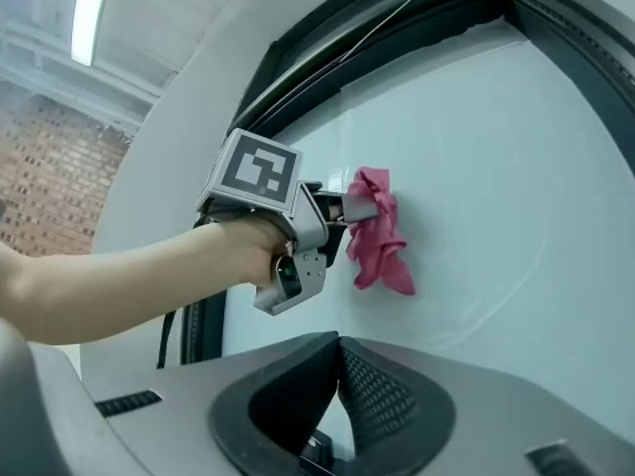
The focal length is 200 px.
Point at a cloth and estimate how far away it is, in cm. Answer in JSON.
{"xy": [379, 248], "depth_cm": 24.0}
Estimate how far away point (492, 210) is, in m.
0.20
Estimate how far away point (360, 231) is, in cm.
25.6
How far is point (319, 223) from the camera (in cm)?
17.5
